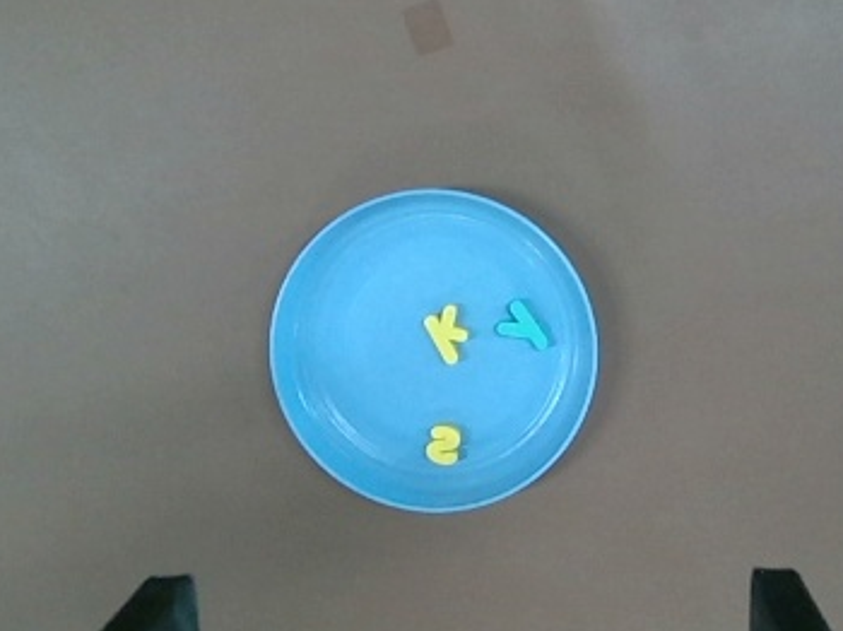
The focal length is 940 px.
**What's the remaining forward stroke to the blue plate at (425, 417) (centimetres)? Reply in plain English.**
The remaining forward travel before the fingers are even with the blue plate at (425, 417) is 41.4 centimeters.

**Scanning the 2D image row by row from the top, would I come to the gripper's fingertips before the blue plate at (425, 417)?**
No.

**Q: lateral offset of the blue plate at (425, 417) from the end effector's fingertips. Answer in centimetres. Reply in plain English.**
Measured left/right from the fingertips, the blue plate at (425, 417) sits 6.1 centimeters left.

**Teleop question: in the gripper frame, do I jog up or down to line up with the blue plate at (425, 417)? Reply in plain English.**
In the tool frame, the vertical direction toward the blue plate at (425, 417) is down.

